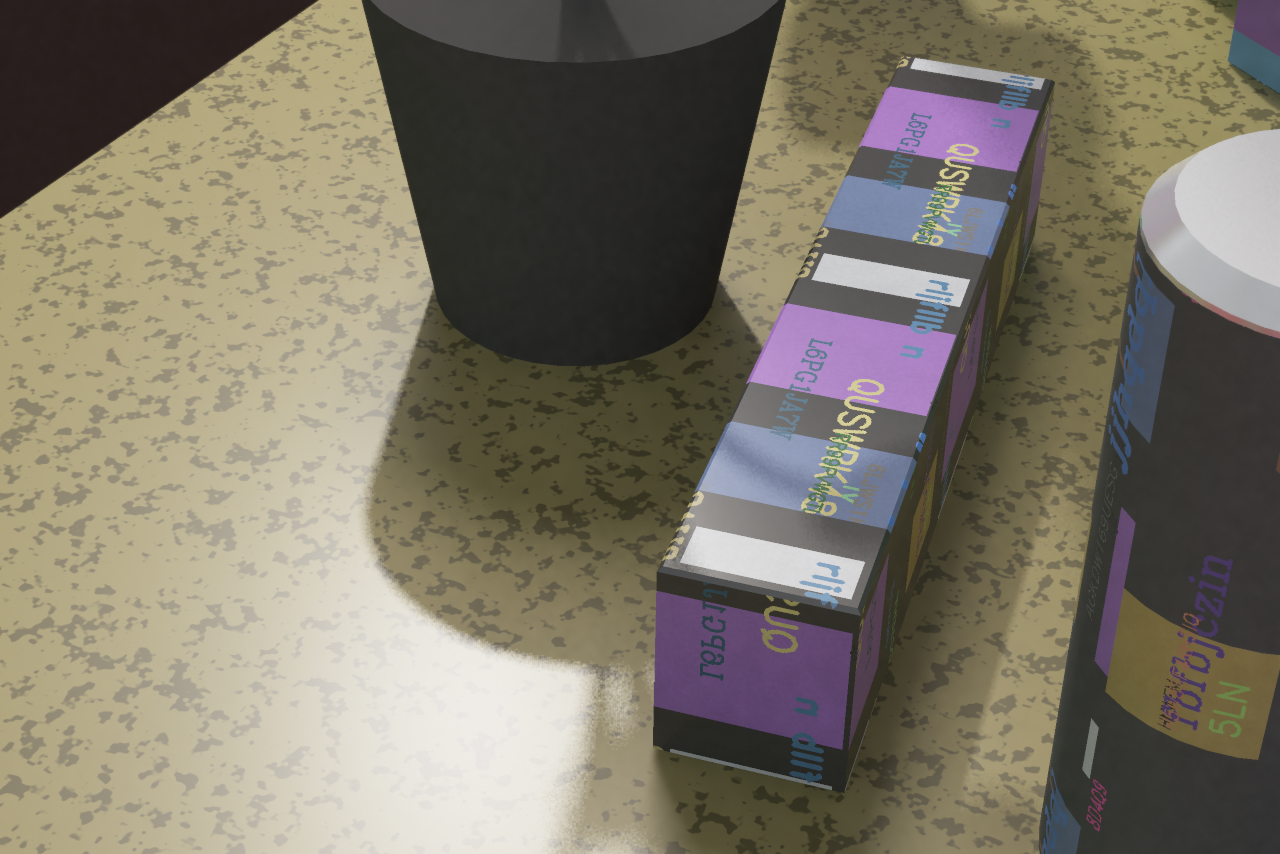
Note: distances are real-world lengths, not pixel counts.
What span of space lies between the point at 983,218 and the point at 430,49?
119 mm

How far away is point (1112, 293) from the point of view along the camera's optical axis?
1.808ft

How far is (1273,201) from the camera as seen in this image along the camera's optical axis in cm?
33.1

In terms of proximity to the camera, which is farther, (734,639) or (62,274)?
(62,274)

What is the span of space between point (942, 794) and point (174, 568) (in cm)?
15.7

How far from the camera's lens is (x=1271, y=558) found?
1.094 feet

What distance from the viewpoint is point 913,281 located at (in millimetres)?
476

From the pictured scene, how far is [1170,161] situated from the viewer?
1.962 ft

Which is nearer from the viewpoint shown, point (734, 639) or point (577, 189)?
point (734, 639)

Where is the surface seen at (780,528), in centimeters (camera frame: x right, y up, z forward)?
(2.4, -1.8, 41.4)

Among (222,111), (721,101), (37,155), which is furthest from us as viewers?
(37,155)

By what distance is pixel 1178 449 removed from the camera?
333 millimetres

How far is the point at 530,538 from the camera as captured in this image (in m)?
0.479

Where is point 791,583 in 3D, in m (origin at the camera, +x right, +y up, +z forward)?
(0.025, -0.026, 0.403)

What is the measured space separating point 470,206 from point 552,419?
49 millimetres

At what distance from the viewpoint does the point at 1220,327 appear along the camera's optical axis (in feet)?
1.043

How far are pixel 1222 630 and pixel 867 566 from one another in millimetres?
77

